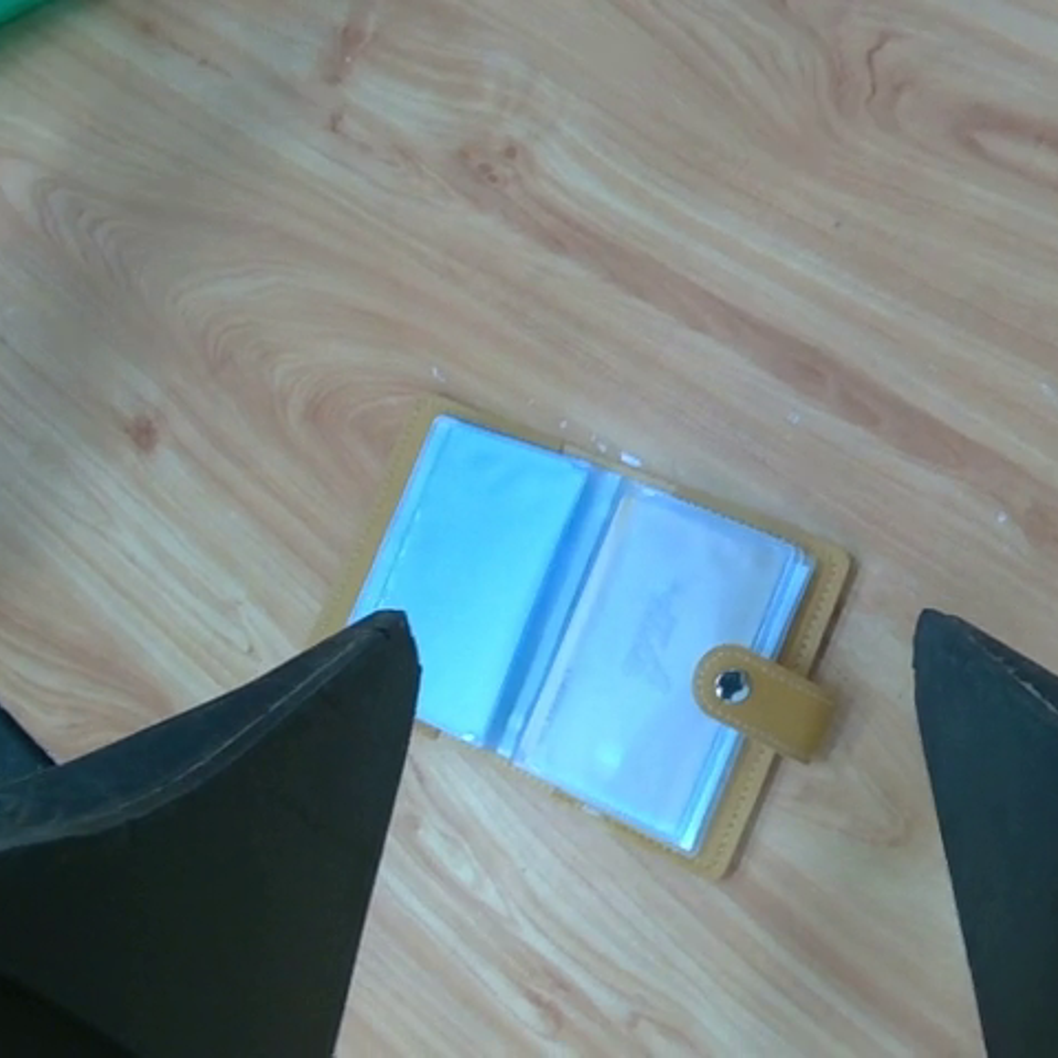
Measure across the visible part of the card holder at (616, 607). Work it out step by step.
Actual size ~ 9.8 cm
Edge pixels: (529, 775), (658, 481)
Size in the image = sqrt((658 - 529)**2 + (775 - 481)**2) = 321 px
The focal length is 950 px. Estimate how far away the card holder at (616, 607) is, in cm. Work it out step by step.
Depth = focal length * actual size / size in the image = 950 * 9.8 / 321 = 29.0 cm
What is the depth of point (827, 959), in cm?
26.6
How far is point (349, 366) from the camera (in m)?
0.342
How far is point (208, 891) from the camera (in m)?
0.084
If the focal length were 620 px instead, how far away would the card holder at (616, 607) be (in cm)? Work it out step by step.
Depth = focal length * actual size / size in the image = 620 * 9.8 / 321 = 18.9 cm
